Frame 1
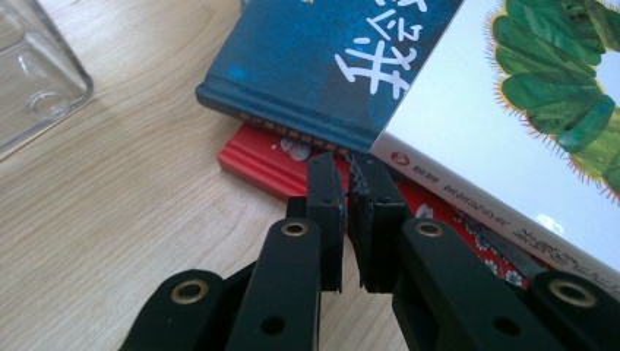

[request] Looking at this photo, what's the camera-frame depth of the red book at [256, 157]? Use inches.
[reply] 5.1 inches
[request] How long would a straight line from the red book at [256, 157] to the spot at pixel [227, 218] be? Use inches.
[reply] 1.1 inches
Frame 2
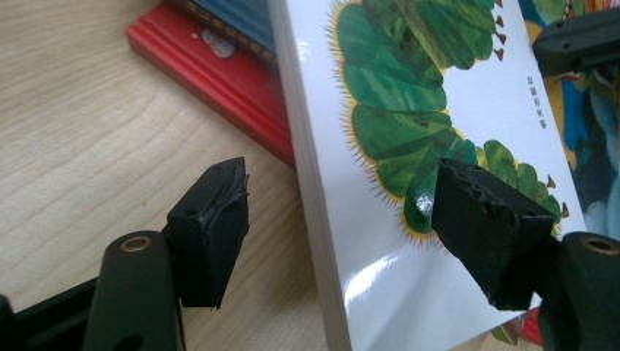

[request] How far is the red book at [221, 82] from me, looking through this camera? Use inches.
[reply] 4.8 inches
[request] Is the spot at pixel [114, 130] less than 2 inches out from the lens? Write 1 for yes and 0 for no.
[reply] 0
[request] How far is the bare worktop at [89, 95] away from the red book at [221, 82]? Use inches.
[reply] 1.8 inches
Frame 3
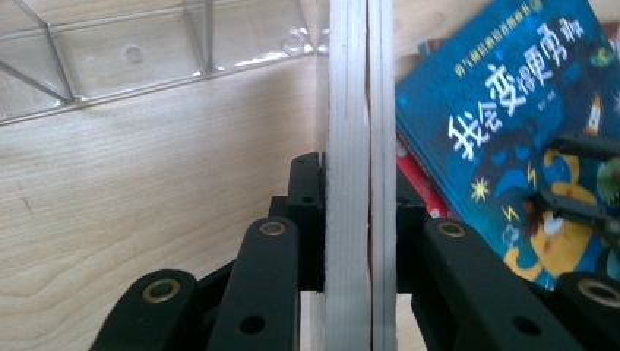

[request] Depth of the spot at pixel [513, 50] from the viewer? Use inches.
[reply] 9.7 inches
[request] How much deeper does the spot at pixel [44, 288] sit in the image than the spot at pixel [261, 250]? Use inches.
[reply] 4.4 inches
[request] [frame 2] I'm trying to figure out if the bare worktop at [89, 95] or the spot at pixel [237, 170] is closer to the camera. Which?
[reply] The spot at pixel [237, 170]
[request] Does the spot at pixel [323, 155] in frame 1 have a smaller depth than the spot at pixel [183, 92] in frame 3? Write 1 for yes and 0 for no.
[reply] 1
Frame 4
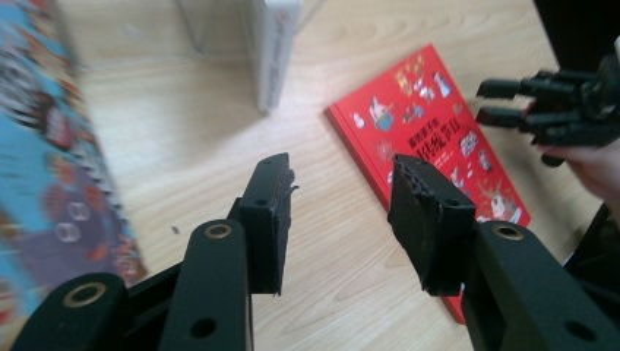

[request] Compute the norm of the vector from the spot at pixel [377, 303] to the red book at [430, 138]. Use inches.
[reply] 6.8 inches
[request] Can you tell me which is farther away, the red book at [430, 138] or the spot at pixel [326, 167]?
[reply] The red book at [430, 138]
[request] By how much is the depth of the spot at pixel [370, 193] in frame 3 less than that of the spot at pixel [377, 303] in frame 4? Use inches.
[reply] 7.6 inches
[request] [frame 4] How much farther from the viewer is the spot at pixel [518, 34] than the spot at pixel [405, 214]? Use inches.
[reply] 15.3 inches
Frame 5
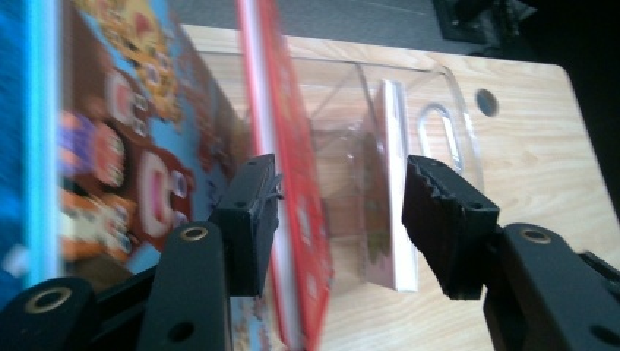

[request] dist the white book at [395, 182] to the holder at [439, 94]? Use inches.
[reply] 4.2 inches
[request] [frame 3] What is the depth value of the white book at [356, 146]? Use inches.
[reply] 2.9 inches
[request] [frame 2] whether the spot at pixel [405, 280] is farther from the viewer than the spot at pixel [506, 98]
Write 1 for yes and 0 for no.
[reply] 0
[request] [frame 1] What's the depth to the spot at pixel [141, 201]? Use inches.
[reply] 5.0 inches
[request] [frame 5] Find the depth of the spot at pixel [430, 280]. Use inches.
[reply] 15.7 inches
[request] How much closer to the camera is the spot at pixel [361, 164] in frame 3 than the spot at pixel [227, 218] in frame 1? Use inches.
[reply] 2.1 inches
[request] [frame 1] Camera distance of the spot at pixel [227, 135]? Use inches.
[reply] 5.6 inches
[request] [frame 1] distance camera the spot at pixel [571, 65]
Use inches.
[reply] 4.9 inches
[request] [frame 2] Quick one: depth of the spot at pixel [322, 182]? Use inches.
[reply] 3.2 inches
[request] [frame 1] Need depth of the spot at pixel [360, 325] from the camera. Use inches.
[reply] 4.6 inches
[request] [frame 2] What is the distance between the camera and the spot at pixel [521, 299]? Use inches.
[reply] 2.7 inches
